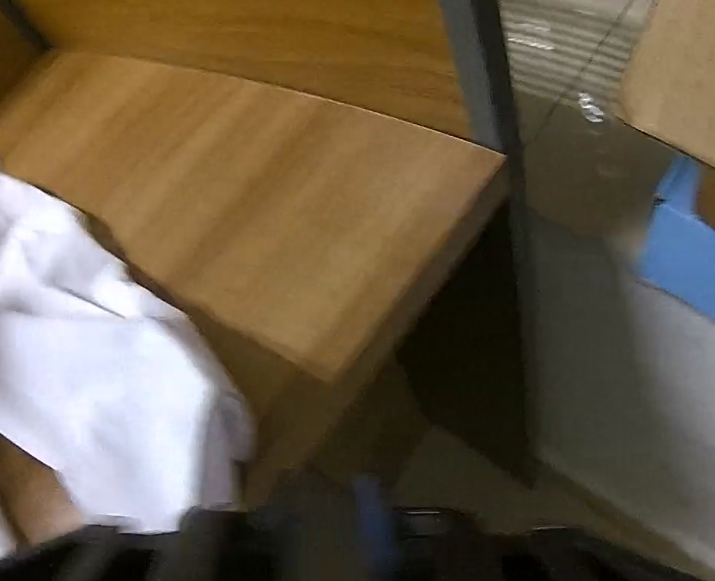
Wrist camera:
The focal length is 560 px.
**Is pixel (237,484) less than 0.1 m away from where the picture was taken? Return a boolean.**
false

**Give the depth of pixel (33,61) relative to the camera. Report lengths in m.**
0.549 m

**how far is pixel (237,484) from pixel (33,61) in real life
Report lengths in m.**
0.590 m

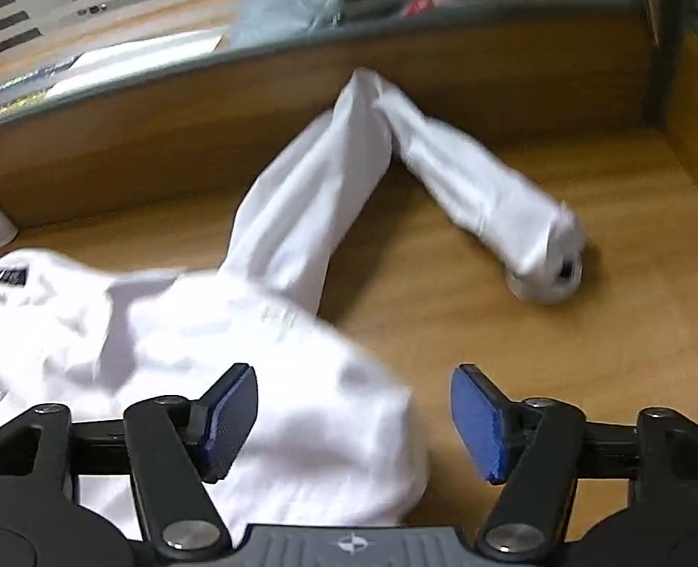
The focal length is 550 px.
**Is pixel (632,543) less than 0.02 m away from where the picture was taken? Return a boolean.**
false

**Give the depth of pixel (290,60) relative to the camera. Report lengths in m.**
0.427 m

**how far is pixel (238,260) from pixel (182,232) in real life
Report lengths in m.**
0.128 m

